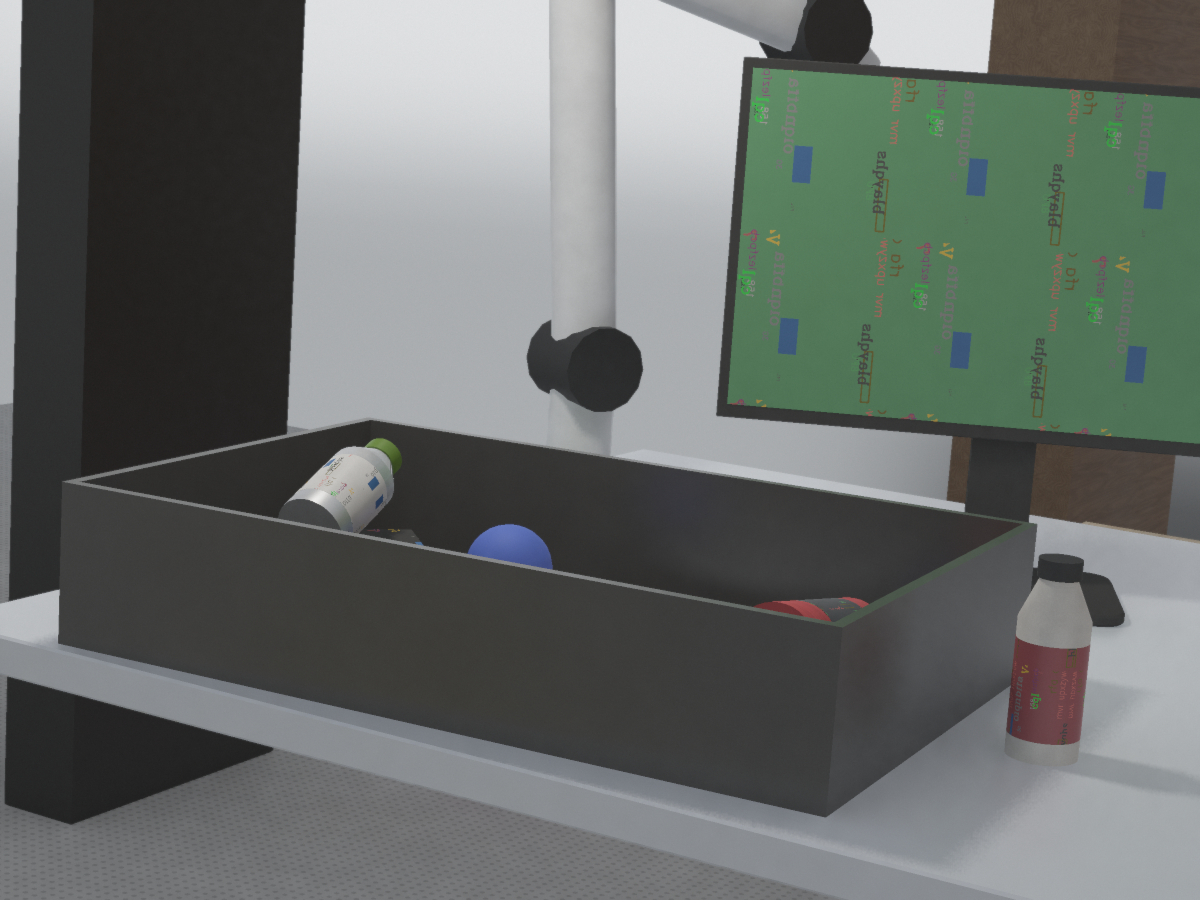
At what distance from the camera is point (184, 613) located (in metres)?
1.620

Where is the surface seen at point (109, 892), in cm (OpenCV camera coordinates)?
(-74.8, 67.4, 352.1)

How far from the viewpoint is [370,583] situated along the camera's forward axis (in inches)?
60.78

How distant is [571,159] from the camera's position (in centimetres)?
220.5

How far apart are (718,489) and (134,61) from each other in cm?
208.8

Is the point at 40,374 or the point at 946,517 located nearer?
the point at 946,517

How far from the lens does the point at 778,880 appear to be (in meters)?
1.378

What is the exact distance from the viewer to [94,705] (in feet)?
12.460

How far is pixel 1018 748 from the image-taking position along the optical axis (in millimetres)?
1551

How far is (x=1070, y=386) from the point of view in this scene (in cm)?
198.4

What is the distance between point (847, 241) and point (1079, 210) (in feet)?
0.647

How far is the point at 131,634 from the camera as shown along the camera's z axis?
1.644 m

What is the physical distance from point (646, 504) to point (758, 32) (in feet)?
2.092

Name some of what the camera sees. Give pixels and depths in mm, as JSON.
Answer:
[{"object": "bottle", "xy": [347, 488], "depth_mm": 1660}]

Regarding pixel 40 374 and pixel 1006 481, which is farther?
pixel 40 374

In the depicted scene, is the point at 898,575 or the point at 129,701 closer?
the point at 129,701

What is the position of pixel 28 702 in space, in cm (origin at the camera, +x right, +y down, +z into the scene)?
(-94.2, 41.6, 380.9)

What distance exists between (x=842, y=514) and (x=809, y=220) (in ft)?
1.010
